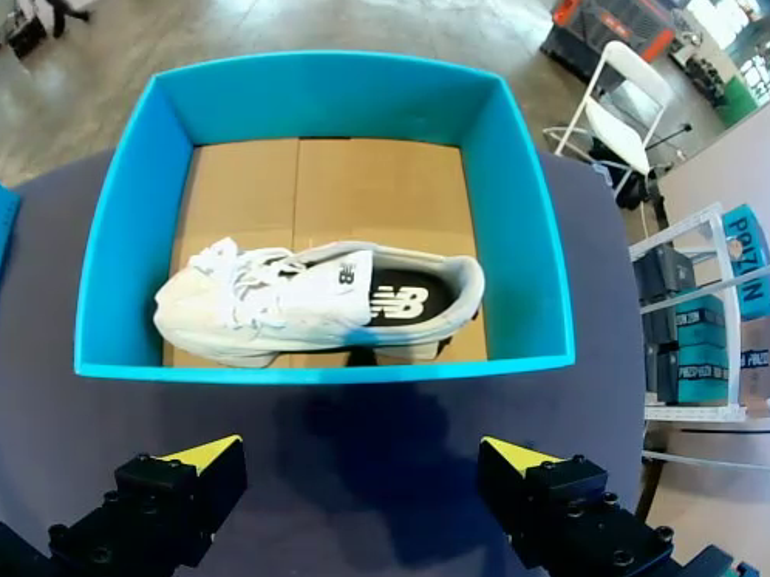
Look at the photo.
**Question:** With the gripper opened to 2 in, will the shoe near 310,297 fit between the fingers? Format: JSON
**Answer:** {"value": false}

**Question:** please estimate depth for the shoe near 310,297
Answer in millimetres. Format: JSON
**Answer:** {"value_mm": 220}

